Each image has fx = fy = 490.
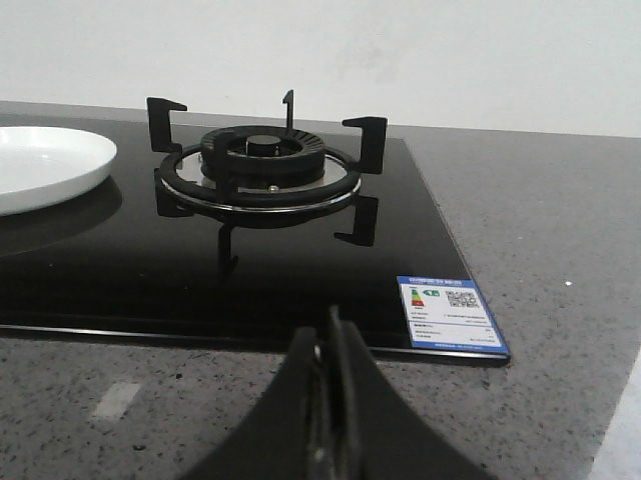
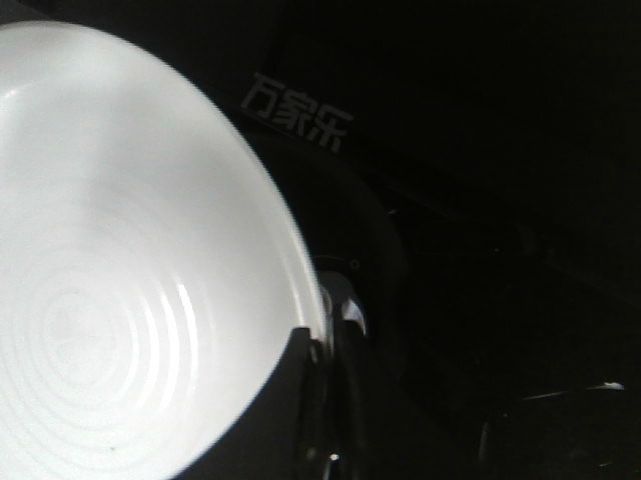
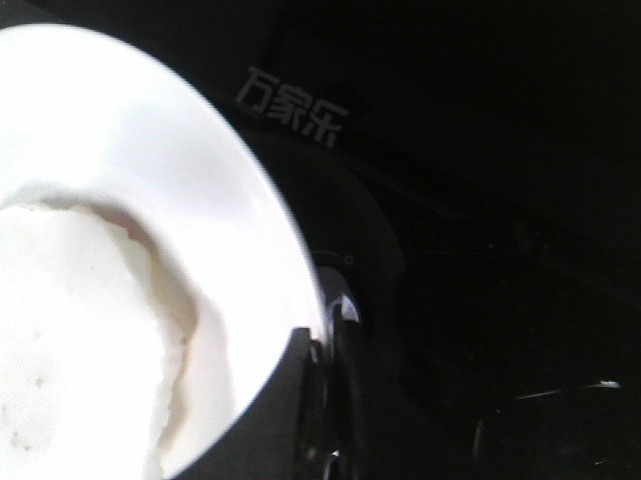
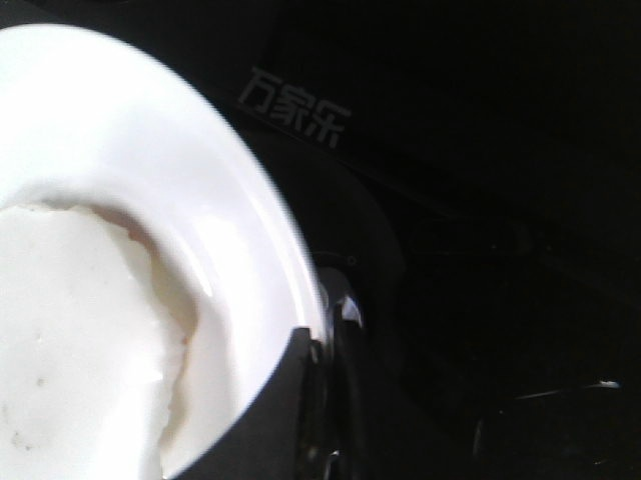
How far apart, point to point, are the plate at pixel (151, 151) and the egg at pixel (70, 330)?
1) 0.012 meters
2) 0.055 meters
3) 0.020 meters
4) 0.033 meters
2
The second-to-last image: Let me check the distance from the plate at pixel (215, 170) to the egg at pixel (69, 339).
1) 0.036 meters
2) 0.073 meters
2
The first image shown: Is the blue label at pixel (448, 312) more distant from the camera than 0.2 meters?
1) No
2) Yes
2
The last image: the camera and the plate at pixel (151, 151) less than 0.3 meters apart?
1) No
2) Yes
2
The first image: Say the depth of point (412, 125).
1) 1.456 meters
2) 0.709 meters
2
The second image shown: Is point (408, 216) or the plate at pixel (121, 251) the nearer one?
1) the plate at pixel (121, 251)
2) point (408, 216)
1
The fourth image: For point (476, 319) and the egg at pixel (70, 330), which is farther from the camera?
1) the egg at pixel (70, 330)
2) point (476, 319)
2
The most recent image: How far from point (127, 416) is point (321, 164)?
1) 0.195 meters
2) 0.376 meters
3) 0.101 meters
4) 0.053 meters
3
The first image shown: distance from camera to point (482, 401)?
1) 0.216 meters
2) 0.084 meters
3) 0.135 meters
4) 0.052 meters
1
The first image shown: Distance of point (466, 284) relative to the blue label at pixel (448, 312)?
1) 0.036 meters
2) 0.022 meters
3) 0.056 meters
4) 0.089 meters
1
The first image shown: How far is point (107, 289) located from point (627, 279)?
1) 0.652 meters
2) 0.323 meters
2
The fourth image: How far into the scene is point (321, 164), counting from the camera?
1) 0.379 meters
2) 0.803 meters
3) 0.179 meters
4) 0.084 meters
3
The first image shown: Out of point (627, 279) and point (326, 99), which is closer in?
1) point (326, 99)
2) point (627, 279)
2
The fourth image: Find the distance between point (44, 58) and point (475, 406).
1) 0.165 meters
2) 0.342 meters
1
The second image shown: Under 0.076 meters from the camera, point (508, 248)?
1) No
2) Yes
1
